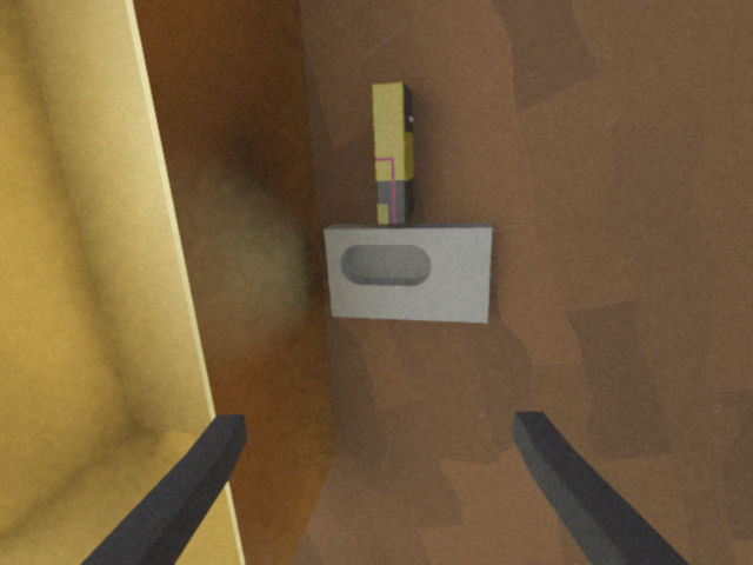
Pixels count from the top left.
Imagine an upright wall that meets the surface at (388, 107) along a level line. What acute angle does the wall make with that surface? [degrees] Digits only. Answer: 90
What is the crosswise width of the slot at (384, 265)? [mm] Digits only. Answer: 29
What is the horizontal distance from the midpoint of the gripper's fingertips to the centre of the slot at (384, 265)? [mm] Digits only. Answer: 28
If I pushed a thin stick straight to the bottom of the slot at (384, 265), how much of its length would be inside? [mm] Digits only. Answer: 17
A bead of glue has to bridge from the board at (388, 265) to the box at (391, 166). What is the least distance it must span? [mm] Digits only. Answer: 7
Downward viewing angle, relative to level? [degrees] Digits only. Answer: 67
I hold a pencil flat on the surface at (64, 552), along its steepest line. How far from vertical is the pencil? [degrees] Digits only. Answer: 0
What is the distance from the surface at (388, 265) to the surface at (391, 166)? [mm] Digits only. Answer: 80
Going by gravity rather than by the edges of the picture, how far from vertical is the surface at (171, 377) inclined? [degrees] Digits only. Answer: 90
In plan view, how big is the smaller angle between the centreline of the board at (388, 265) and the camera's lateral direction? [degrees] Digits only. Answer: 3
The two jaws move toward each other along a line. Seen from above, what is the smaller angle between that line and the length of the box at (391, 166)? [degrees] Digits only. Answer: 88
